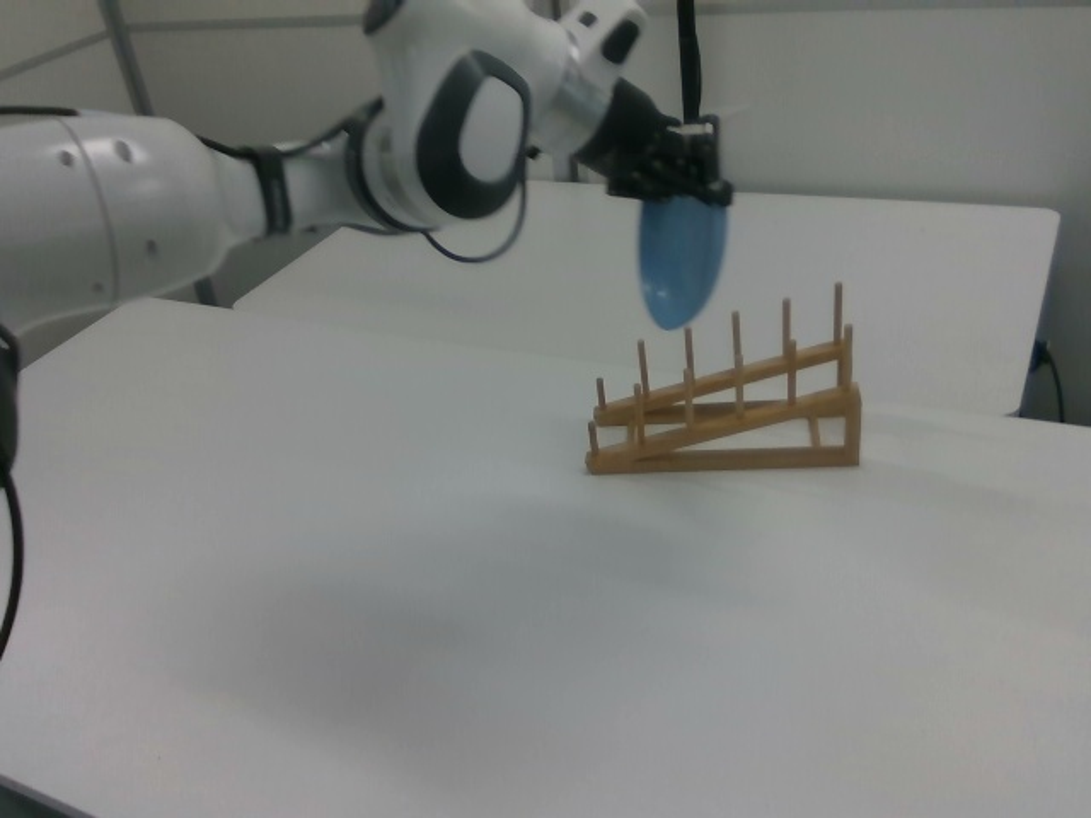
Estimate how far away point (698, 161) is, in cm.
90.3
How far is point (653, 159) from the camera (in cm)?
86.1
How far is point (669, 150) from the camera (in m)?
0.858
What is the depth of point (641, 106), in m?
0.825
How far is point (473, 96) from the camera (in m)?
0.704
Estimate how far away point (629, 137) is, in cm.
82.3
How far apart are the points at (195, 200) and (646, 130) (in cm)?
38.1
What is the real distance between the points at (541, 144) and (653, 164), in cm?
10.9
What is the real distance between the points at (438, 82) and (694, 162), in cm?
28.2
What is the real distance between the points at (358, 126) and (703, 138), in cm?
27.6
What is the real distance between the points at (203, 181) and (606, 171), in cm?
35.7
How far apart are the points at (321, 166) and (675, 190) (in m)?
0.315
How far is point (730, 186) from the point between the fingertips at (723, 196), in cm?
1.8
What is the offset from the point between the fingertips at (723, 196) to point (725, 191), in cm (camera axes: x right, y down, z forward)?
-0.2, 0.0, -2.1
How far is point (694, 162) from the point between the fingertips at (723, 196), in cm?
5.2
